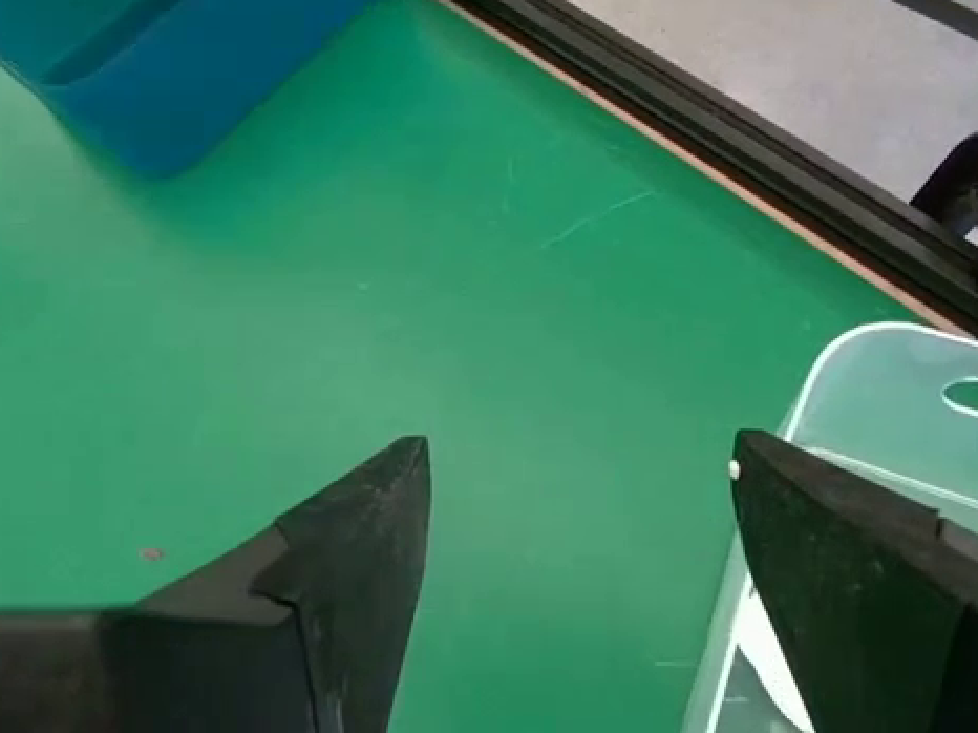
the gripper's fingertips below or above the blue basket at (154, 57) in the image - below
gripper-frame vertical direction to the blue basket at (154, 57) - up
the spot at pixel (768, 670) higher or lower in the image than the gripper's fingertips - lower
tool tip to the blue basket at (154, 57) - 26.8 centimeters
